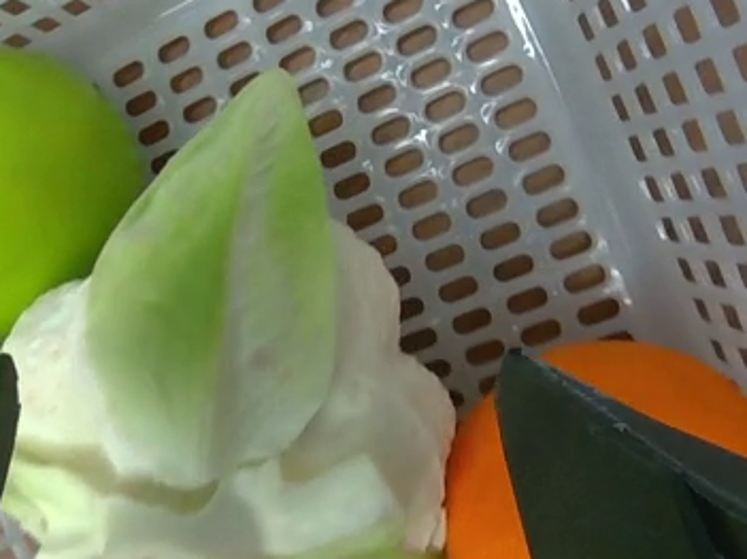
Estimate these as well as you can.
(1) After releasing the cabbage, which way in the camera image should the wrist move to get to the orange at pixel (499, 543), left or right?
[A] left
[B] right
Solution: B
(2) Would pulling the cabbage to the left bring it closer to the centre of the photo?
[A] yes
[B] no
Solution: B
